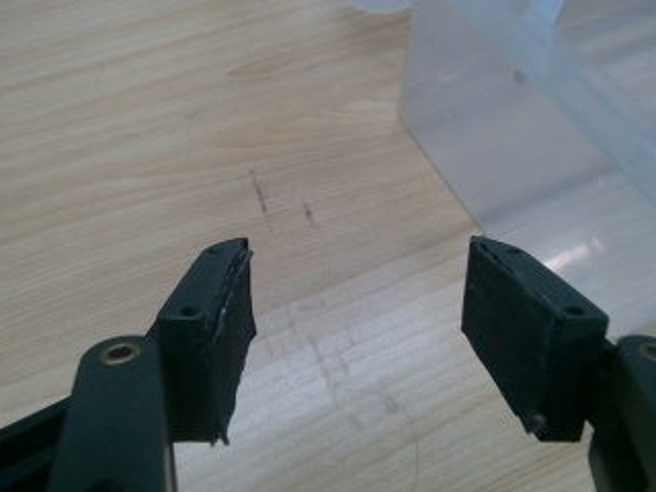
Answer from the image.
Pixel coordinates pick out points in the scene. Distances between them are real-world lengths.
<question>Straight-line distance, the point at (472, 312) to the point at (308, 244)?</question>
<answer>The distance is about 0.13 m.</answer>
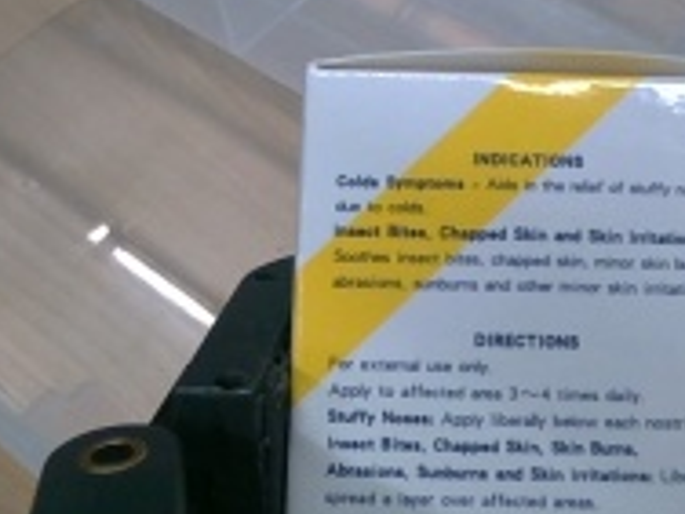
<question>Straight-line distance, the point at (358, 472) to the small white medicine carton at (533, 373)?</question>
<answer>The distance is about 0.02 m.</answer>
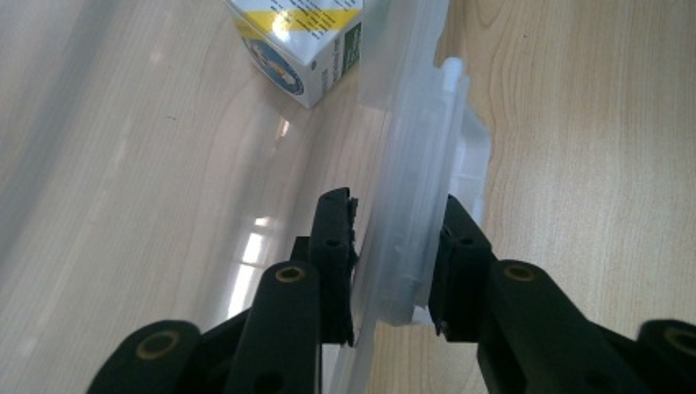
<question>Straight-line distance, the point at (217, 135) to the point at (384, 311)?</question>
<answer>The distance is about 0.15 m.</answer>
